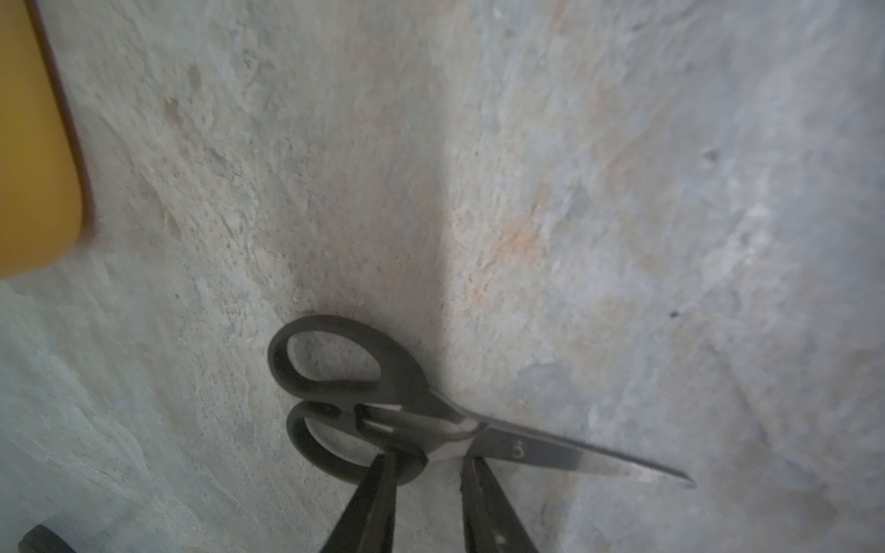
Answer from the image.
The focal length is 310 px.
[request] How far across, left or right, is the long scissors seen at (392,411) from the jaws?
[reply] 1.2 centimeters to the left
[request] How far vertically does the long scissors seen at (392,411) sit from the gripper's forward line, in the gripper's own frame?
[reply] 1.6 centimeters up
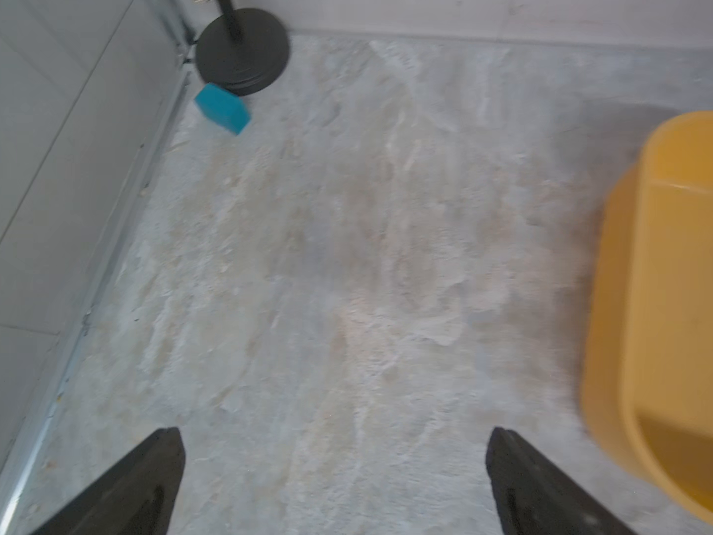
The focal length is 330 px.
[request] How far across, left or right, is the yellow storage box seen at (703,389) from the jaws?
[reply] 25.5 centimeters to the right
